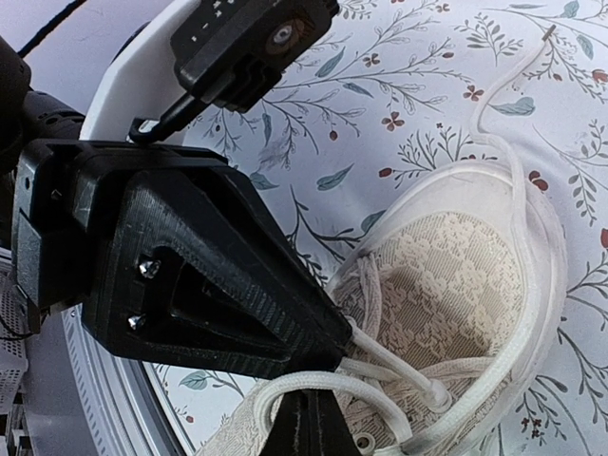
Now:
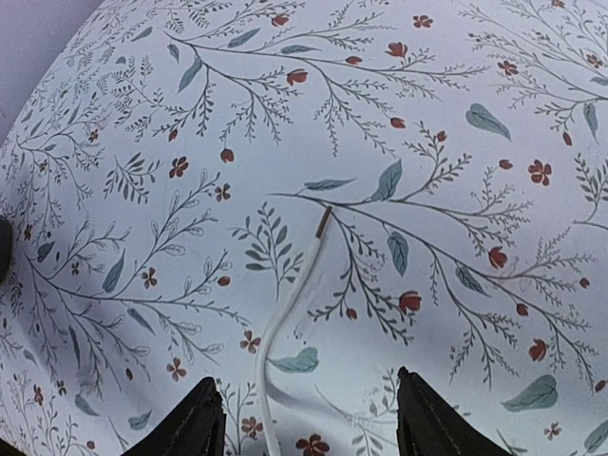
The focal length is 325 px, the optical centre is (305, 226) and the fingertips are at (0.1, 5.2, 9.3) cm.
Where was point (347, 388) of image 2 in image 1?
[560, 130]
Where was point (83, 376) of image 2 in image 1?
[269, 152]
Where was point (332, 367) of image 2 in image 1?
[546, 113]
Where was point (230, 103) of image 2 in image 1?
out of view
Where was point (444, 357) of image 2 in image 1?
out of view
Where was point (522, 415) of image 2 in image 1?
out of view
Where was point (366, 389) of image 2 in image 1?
[577, 132]
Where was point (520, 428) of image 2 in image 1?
out of view
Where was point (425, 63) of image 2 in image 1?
out of view
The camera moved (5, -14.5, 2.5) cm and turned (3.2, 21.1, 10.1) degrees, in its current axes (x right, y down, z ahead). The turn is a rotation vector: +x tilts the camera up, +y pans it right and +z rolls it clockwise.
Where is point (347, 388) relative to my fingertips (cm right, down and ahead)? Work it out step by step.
Match in image 1: (560, 130)
Lens distortion: too large to triangulate
Depth ~ 15.1 cm
Right of the camera ~ 2.1 cm
Down from the camera ~ 8.3 cm
Offset = (right, down, depth) - fingertips = (2.1, 8.3, 15.1) - (0.1, 5.2, 9.3) = (2.0, 3.1, 5.8) cm
Is that point where the fingertips would close? no
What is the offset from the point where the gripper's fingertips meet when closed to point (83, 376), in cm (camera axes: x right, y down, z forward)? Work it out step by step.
Match in image 1: (269, 152)
Lens distortion: too large to triangulate
Depth ~ 19.0 cm
Right of the camera ~ -17.1 cm
Down from the camera ~ 11.6 cm
Offset = (right, down, depth) - fingertips = (-17.1, 11.6, 19.0) - (0.1, 5.2, 9.3) = (-17.2, 6.4, 9.7) cm
Is that point where the fingertips would close? no
